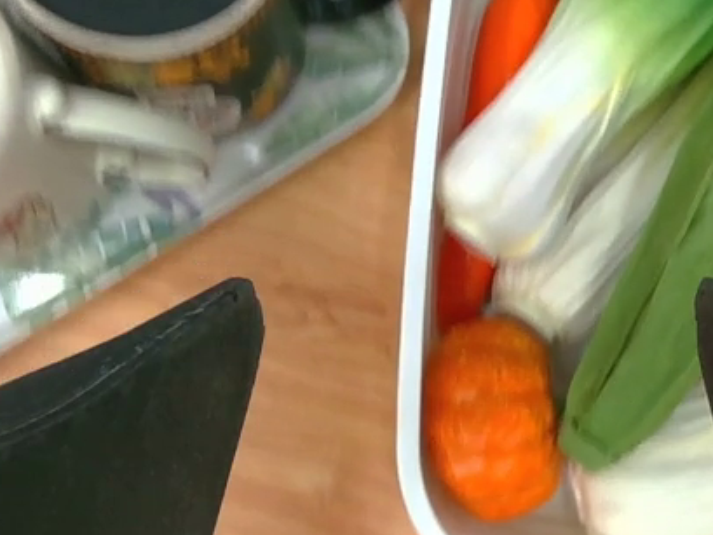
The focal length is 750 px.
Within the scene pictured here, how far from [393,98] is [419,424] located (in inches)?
6.70

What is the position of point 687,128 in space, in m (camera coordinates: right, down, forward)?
(0.150, -0.063, 0.317)

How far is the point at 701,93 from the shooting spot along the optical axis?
1.042 feet

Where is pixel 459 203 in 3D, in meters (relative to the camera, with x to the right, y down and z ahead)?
(0.042, -0.026, 0.295)

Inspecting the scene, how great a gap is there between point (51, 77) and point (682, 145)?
24.5 cm

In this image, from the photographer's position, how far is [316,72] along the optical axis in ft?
1.24

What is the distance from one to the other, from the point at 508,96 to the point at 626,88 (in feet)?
0.16

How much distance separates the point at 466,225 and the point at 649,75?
100mm

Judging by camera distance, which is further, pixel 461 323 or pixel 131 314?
pixel 131 314

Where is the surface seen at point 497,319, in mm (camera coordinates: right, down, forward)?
(61, 22, 318)

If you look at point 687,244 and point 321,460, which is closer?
point 687,244

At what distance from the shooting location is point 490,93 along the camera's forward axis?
335 millimetres

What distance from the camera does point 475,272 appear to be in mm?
332

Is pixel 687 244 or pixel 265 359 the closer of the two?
pixel 687 244

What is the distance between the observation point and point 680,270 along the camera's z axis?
0.27 metres

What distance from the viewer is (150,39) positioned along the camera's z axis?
26.4 centimetres

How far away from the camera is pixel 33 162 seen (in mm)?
283

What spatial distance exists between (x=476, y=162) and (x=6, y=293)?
0.727 ft

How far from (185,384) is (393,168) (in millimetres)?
272

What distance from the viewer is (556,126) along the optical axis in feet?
0.96

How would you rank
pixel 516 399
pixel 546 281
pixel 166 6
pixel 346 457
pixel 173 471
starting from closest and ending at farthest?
pixel 173 471
pixel 166 6
pixel 516 399
pixel 546 281
pixel 346 457

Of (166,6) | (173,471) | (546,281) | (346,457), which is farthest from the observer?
(346,457)

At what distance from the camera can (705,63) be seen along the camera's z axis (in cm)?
31.8
